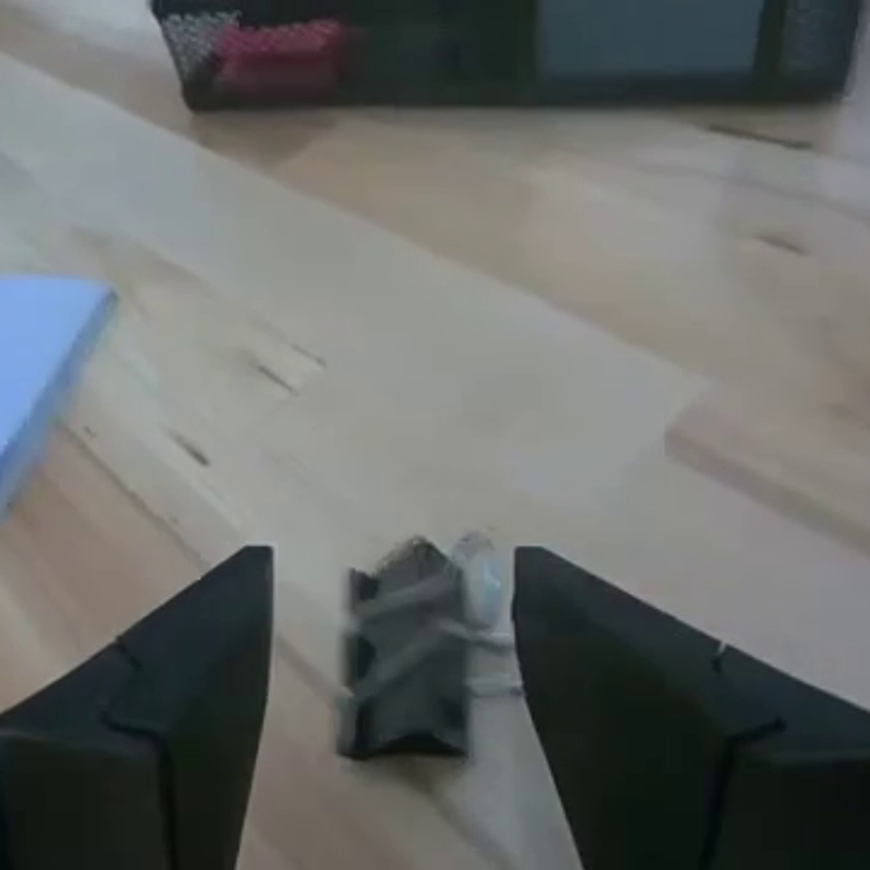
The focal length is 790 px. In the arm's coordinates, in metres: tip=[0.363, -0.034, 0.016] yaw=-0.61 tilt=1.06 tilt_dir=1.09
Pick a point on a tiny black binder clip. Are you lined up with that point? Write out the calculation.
Tiny black binder clip: at (402, 651)
Spot straight below the gripper: (416, 640)
Gap right in the image: about -0.003 m
Gap up in the image: about -0.001 m
Image right, in the arm's axes = (cos(yaw), sin(yaw)) = (cos(-0.61), sin(-0.61)) = (0.820, -0.573)
Image up, in the arm's axes = (-sin(yaw), cos(yaw)) = (0.573, 0.820)
Move = gap right * image right + gap up * image up = -0.003 * (0.820, -0.573) + (-0.001) * (0.573, 0.820) = (-0.003, 0.001) m
New position = tip + move = (0.363, -0.034) + (-0.003, 0.001) = (0.360, -0.033) m
Length of the move = sqrt((-0.003)^2 + 0.001^2) = 0.003 m
Lined up (within 0.02 m)? 0.003 < 0.02, so yes
